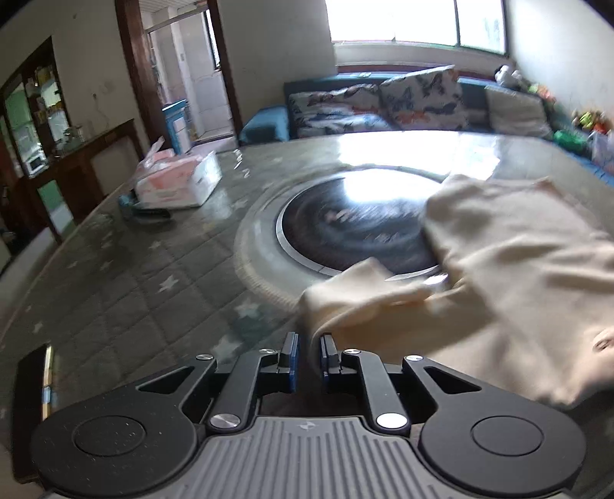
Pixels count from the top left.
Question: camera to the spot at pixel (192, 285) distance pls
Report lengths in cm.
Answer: 27.9 cm.

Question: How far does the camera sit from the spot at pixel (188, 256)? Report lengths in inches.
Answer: 12.5 in.

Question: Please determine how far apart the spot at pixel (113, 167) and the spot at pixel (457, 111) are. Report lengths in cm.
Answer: 283.9 cm.

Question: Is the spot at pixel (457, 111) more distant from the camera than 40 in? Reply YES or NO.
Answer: YES.

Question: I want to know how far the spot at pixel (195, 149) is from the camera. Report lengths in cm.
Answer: 322.6 cm.

